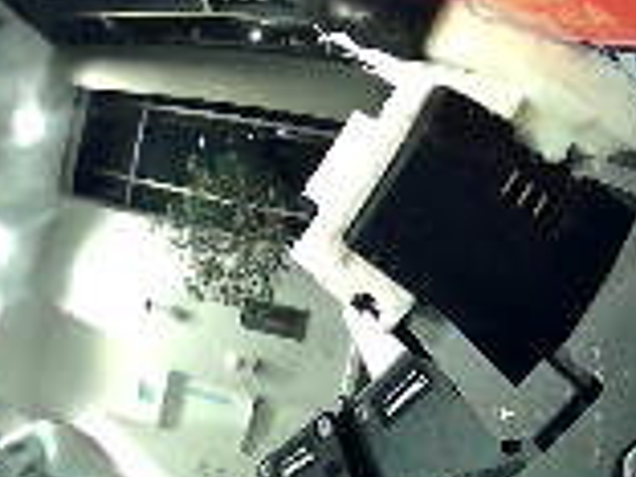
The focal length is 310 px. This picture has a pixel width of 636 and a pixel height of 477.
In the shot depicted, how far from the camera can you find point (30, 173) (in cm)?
272.0

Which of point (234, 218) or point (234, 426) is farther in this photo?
point (234, 426)

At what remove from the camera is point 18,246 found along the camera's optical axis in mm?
2813

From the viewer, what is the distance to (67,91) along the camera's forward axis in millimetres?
2885

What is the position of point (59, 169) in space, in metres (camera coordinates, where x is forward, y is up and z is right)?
(3.205, 0.758, -3.382)

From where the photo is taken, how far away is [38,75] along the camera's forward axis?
7.632 ft

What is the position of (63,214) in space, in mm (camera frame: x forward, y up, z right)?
(3302, 162, -3295)

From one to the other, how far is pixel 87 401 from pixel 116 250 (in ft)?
7.136

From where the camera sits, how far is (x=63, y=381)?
3.291 metres

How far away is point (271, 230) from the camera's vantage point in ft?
8.669

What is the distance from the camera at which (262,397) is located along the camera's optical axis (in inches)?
139.85

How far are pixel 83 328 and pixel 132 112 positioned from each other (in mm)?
2966

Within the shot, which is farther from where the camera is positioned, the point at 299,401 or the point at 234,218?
the point at 299,401

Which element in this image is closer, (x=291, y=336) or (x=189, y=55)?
(x=189, y=55)

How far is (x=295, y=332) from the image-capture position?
11.530ft

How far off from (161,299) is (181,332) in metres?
0.444

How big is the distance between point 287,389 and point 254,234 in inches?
79.88

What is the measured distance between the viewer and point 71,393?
130.19 inches

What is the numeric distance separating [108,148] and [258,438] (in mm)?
4274

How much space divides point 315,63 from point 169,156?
227.4 centimetres

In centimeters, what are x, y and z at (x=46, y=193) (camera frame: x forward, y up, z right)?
(310.1, 40.4, -344.7)
